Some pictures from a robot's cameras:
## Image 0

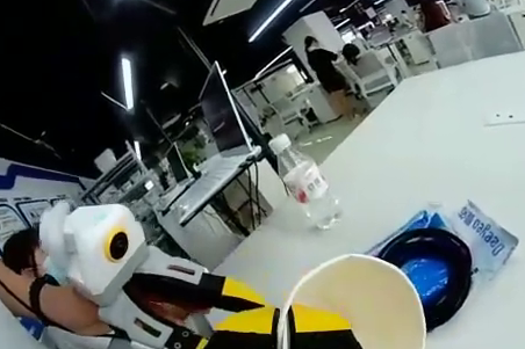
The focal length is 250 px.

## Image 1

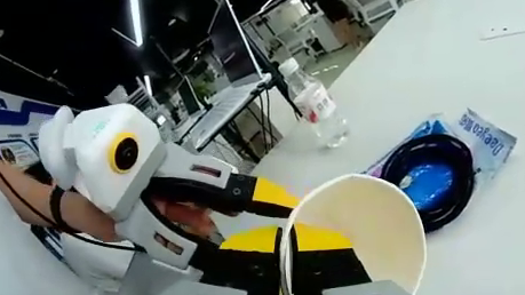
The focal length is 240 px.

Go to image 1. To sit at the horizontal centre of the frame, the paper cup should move left.
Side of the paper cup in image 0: right.
